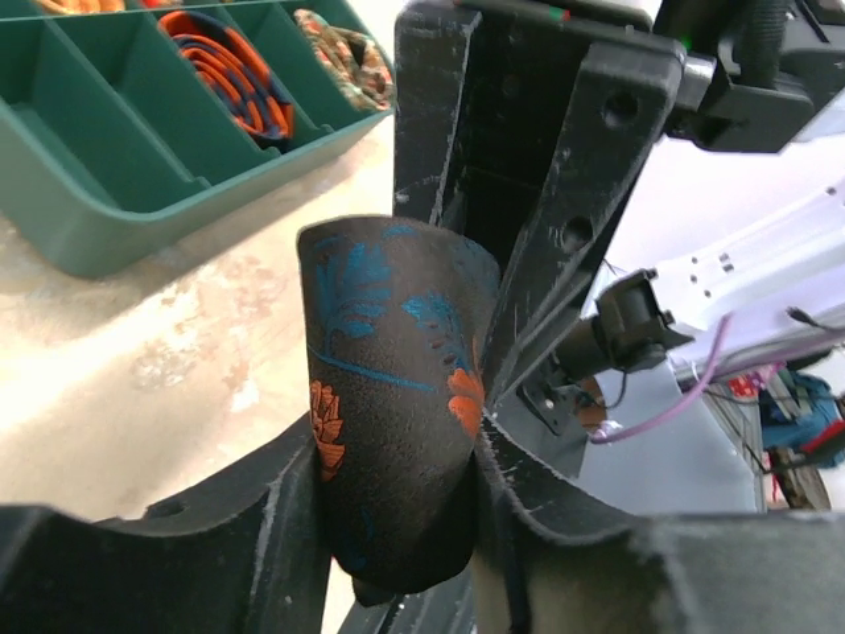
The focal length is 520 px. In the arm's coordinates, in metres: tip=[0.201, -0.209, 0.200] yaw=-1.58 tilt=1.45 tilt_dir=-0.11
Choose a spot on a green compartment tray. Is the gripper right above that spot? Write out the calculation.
Green compartment tray: at (124, 155)
Going straight down, the gripper lands at: (177, 516)
Error right in the image ≈ -0.089 m
Error up in the image ≈ 0.164 m
Image right, in the arm's axes = (cos(yaw), sin(yaw)) = (cos(-1.58), sin(-1.58)) = (-0.009, -1.000)
Image up, in the arm's axes = (-sin(yaw), cos(yaw)) = (1.000, -0.009)
Move = error right × image right + error up × image up = -0.089 × (-0.009, -1.000) + 0.164 × (1.000, -0.009) = (0.165, 0.088) m
New position = tip + move = (0.201, -0.209) + (0.165, 0.088) = (0.366, -0.121) m
Distance to move = √(0.165² + 0.088²) = 0.187 m
Lined up (within 0.02 m)? 0.187 ≥ 0.02, so no
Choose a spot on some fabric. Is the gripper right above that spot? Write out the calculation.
Fabric: at (221, 56)
Going straight down, the gripper lands at: (177, 516)
Error right in the image ≈ -0.065 m (as if seen from straight overhead; perspective puts the point's pixel right of the landing spot)
Error up in the image ≈ 0.269 m
Image right, in the arm's axes = (cos(yaw), sin(yaw)) = (cos(-1.58), sin(-1.58)) = (-0.009, -1.000)
Image up, in the arm's axes = (-sin(yaw), cos(yaw)) = (1.000, -0.009)
Move = error right × image right + error up × image up = -0.065 × (-0.009, -1.000) + 0.269 × (1.000, -0.009) = (0.270, 0.063) m
New position = tip + move = (0.201, -0.209) + (0.270, 0.063) = (0.471, -0.146) m
Distance to move = √(0.270² + 0.063²) = 0.277 m
Lined up (within 0.02 m)? 0.277 ≥ 0.02, so no
